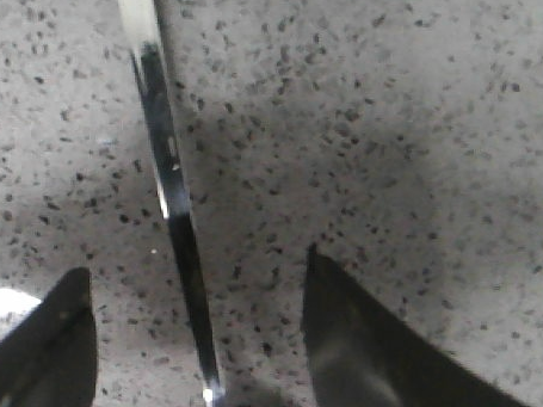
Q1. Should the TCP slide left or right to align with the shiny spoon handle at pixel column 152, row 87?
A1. left

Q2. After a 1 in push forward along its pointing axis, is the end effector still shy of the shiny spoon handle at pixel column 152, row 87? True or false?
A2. true

